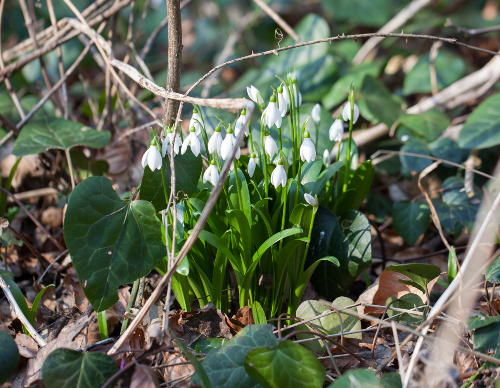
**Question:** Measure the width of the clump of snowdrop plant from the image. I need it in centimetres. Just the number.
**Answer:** 15.0

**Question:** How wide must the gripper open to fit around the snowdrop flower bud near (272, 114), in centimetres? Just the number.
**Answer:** 1.2

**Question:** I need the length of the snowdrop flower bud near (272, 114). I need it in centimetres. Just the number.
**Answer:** 2.0

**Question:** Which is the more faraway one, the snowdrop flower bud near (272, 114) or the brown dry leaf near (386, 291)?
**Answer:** brown dry leaf

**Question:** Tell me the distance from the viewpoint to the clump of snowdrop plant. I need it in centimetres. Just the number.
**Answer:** 35.3

